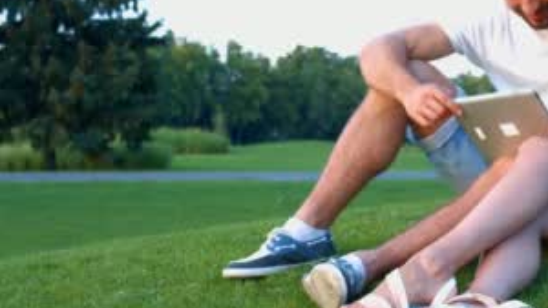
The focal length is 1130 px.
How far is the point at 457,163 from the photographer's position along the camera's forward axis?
4.57 m

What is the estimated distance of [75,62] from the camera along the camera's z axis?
2991cm

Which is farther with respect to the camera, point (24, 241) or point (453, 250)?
point (24, 241)

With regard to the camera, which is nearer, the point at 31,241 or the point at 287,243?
the point at 287,243

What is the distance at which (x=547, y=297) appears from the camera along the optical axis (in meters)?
3.67

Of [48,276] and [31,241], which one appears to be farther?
[31,241]

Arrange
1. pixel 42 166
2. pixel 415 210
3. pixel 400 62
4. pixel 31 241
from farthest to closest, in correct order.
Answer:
pixel 42 166 → pixel 31 241 → pixel 415 210 → pixel 400 62

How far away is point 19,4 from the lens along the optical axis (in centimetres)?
3009

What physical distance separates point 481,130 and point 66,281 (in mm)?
2282

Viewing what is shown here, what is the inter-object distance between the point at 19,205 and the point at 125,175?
7.34 meters

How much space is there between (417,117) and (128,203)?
1156cm

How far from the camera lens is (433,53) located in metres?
4.60

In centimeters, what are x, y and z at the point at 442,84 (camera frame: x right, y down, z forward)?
(67, -28, 444)

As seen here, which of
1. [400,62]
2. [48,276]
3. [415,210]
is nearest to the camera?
[400,62]

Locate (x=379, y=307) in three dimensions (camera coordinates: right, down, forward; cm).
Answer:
(32, 47, 344)

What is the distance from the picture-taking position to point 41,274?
5.77 m

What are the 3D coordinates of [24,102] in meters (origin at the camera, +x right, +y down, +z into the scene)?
(-6.55, -1.35, 30.17)

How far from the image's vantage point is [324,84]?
246 ft

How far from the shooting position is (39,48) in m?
30.0

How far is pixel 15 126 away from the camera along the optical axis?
101ft

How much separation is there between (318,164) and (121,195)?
1610 cm

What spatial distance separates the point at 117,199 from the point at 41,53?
15.1 metres

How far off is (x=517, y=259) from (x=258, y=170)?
74.8 ft
